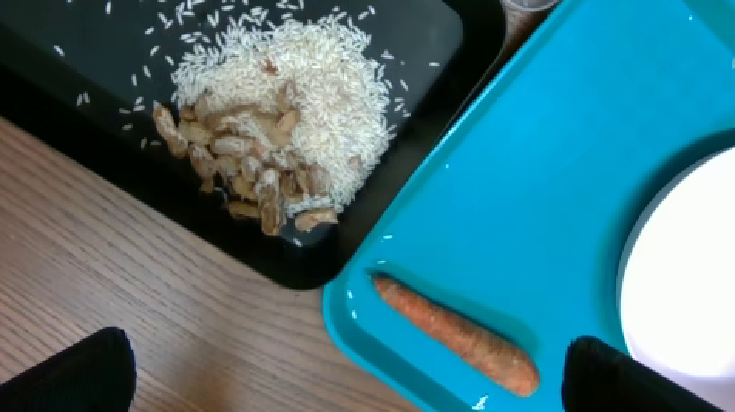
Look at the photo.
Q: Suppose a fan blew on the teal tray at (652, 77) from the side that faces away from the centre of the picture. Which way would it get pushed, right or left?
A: left
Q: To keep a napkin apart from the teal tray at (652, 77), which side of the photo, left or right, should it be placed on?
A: left
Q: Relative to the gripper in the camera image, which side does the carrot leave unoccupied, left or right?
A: left
